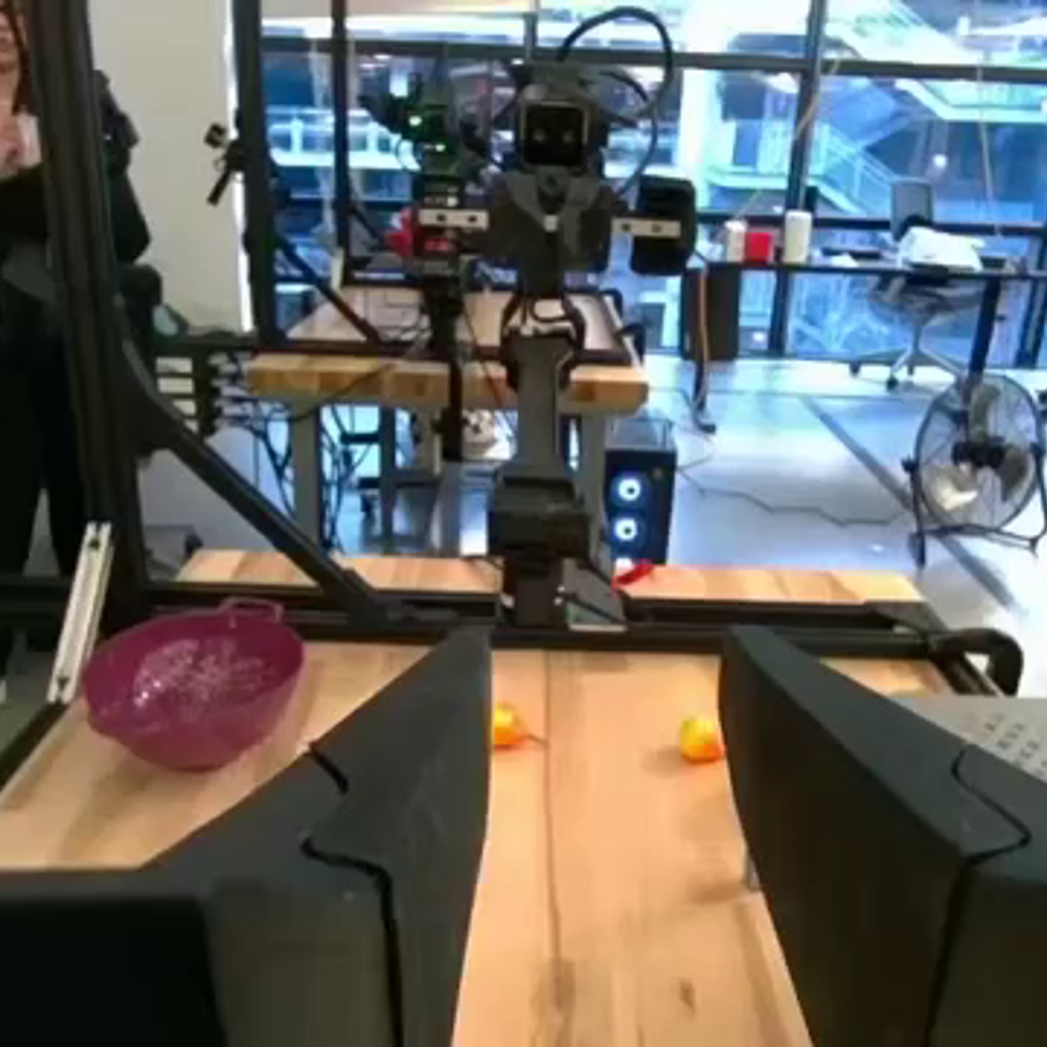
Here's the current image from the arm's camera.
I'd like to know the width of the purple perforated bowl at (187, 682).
13.9 centimetres
